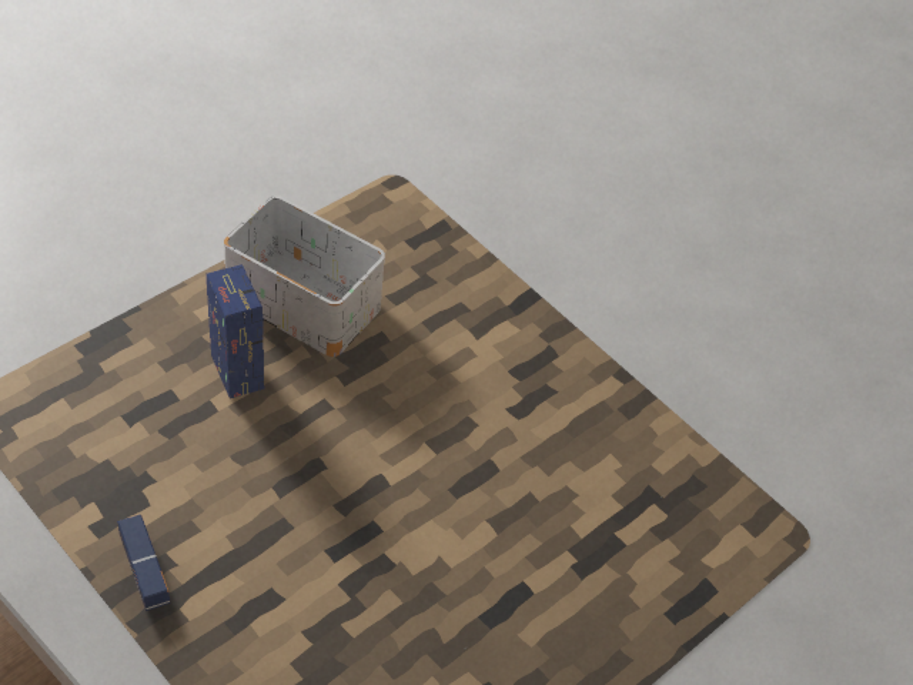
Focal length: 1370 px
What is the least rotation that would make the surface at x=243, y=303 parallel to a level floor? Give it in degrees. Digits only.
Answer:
2
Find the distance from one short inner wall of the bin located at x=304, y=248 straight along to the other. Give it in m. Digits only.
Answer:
0.089
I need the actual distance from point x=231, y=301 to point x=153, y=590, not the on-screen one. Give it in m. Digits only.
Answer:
0.175
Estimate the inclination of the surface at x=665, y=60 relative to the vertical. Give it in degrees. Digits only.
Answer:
90
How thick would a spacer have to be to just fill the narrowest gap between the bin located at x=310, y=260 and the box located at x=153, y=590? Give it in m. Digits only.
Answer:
0.170
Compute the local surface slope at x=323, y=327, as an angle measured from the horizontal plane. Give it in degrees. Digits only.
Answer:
90
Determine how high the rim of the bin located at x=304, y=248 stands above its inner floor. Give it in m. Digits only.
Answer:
0.050
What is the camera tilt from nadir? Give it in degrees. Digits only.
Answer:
40
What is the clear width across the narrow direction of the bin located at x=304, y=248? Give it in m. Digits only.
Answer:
0.055
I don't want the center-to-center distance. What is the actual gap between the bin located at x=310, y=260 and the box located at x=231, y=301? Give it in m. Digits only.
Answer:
0.026
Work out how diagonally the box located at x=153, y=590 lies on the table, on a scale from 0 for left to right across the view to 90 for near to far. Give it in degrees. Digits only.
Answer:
66
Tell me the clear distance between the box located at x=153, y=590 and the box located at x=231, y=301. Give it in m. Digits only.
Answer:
0.106
